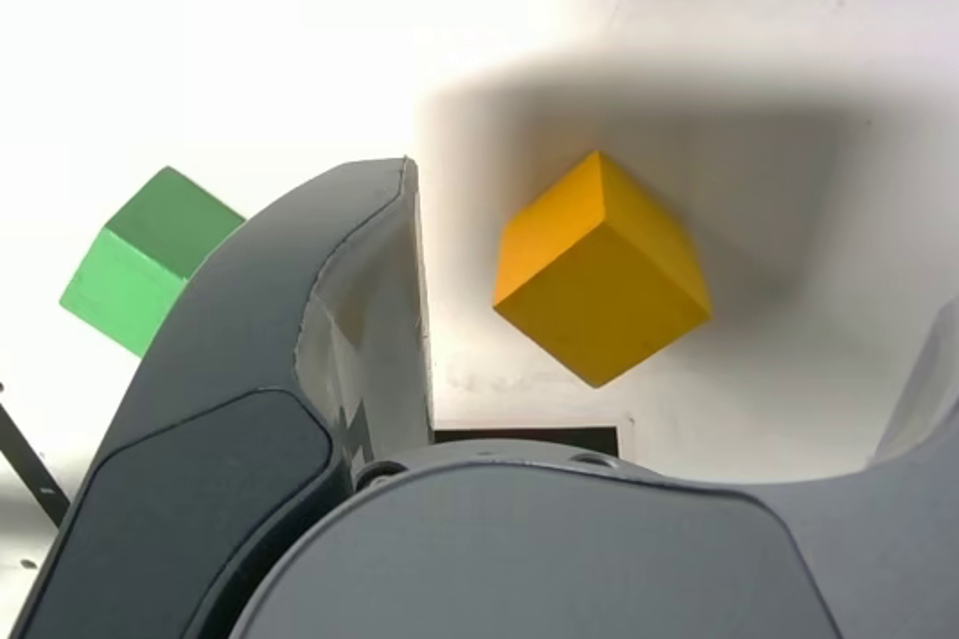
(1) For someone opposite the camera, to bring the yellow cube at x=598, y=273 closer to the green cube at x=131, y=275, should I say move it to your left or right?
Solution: right
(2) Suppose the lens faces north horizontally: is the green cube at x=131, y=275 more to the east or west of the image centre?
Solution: west
